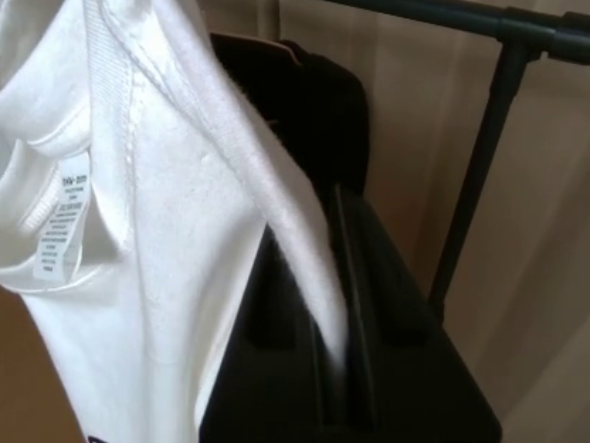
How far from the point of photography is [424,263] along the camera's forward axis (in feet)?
3.298

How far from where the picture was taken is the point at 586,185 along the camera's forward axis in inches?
27.22

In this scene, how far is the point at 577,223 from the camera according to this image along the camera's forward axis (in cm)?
72.8

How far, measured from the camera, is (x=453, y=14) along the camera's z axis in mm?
437

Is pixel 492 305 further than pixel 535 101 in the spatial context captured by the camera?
Yes

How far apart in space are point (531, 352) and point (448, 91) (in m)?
0.550

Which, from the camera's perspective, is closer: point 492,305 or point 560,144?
point 560,144

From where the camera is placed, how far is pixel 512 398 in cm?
102.1

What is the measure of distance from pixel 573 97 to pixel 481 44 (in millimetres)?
153

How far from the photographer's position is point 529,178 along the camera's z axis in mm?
752

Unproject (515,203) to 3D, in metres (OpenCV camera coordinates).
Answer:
(0.379, -0.030, 0.792)

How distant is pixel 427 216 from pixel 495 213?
14.9 cm

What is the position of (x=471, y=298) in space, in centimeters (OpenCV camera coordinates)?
(37.2, 16.3, 96.8)

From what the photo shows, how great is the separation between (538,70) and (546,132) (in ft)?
0.315

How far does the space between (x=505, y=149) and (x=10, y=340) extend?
1.588 m

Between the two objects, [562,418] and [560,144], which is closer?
[560,144]

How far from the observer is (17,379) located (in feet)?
4.586

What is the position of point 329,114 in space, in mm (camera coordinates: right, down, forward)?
(57, -174, 748)

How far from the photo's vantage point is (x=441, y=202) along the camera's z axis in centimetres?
90.3

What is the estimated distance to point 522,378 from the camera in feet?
3.192

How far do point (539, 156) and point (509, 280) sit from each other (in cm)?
26.5
